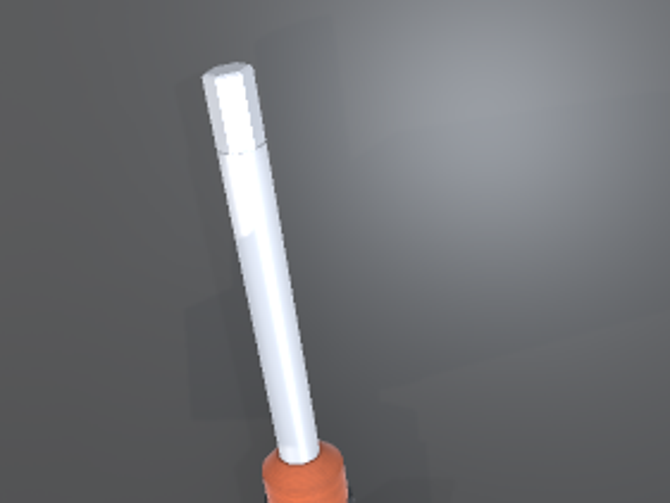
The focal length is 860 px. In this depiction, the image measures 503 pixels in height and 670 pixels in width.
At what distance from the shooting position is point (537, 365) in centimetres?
14.9

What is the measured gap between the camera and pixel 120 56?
117 mm

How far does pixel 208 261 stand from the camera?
131 millimetres

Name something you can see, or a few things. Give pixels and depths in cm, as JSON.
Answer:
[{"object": "screwdriver", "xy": [301, 463], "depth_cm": 13.6}]

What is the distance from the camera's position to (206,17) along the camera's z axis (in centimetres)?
11.7

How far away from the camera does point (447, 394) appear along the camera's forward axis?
14.8 cm
